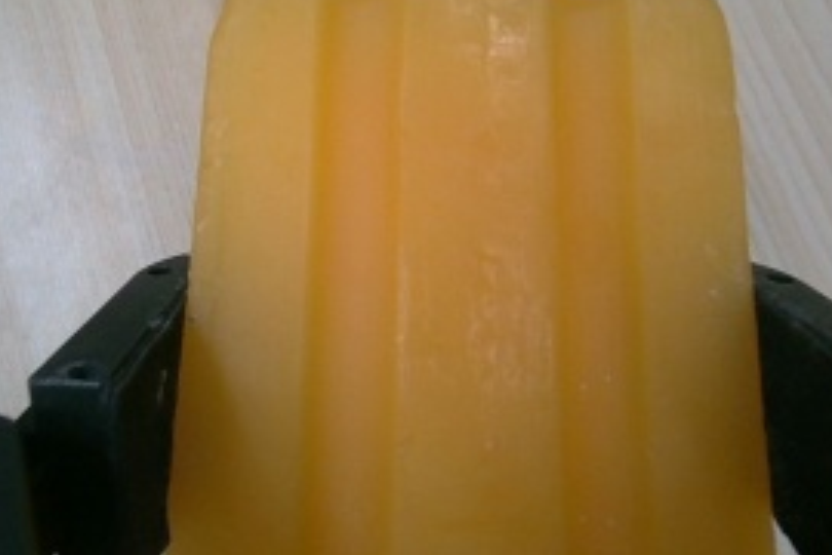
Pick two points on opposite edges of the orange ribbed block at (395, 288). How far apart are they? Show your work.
Actual size ≈ 6.7 cm
Endpoints: (189, 288), (750, 288)
Apparent size = 750 − 189 = 561 px
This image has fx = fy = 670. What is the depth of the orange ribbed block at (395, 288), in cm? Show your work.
Depth = focal length × actual size ÷ apparent size = 670 × 6.7 ÷ 561 = 8.0 cm
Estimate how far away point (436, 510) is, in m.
0.073
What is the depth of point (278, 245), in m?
0.080
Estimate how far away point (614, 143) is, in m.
0.082
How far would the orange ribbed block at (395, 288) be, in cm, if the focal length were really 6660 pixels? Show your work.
Depth = focal length × actual size ÷ apparent size = 6660 × 6.7 ÷ 561 = 79.5 cm
